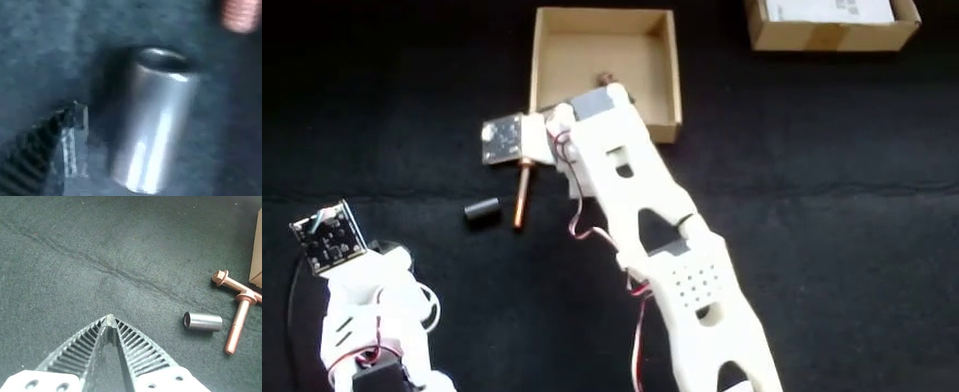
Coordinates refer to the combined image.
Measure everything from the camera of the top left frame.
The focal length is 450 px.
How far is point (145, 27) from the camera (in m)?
0.120
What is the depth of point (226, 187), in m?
0.147
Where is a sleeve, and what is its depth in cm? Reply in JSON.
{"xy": [153, 117], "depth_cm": 11.6}
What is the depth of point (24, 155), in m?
0.105
